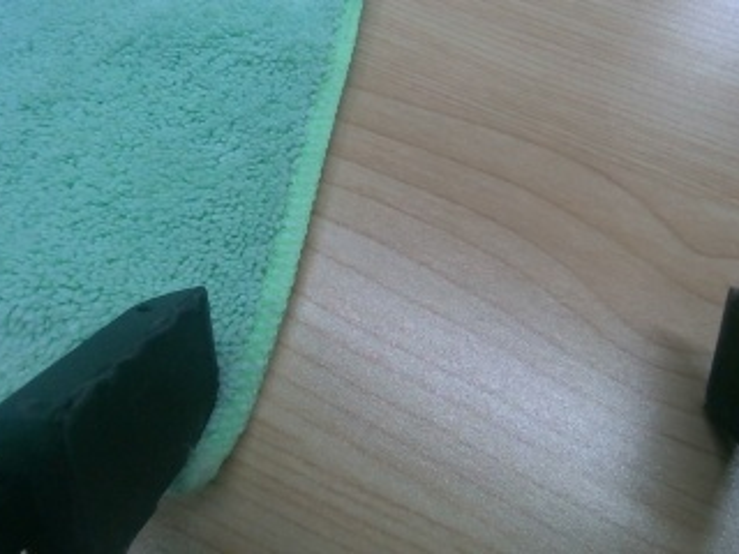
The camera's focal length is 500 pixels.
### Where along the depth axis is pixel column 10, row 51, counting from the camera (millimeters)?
Roughly 133 millimeters.

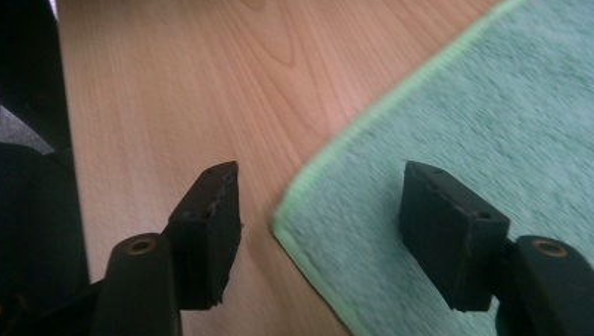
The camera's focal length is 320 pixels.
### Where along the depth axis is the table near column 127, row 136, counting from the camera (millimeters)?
Roughly 136 millimeters.

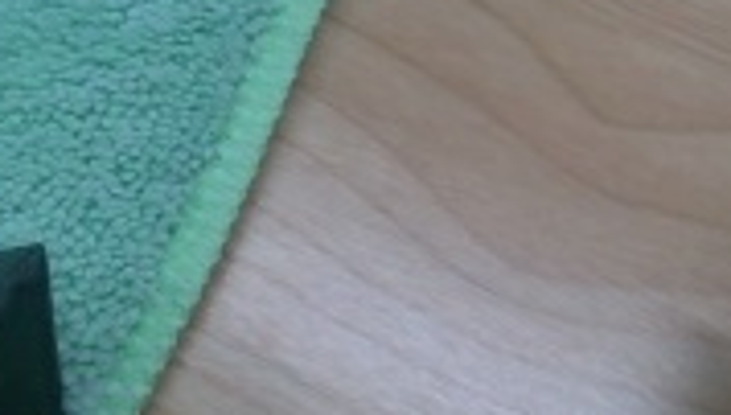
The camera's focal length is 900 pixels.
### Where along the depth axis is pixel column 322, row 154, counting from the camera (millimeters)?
Roughly 116 millimeters.

